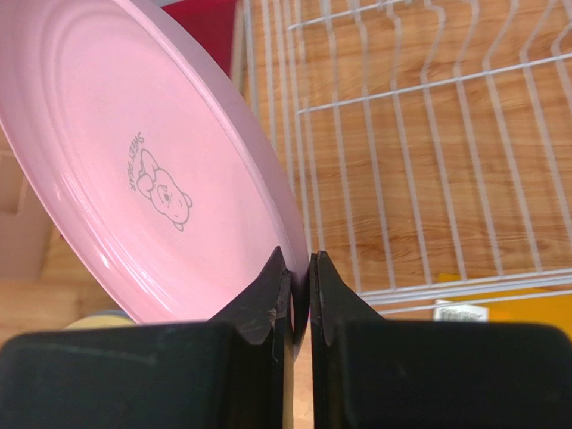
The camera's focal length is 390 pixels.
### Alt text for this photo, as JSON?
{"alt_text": "A black gripper holds a pink plate with a bear drawing beside a white wire rack on a wooden surface."}

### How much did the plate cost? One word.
Unknown

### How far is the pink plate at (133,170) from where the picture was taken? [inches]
8.0

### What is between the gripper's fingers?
The edge of a pink plate is between the gripper's black fingers.

